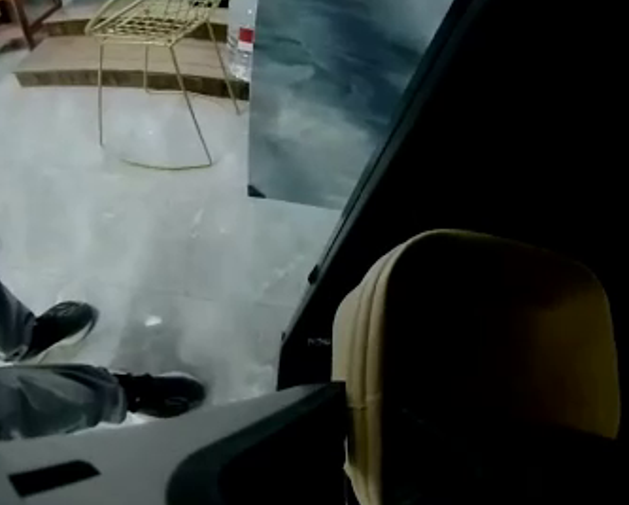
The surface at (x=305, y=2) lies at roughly 0.434 m from the camera.
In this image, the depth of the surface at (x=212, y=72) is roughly 1.121 m.
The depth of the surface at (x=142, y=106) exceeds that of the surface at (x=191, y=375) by 0.370 m.
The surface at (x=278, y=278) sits 0.885 m from the camera.
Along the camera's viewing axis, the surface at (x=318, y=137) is 0.733 m out.
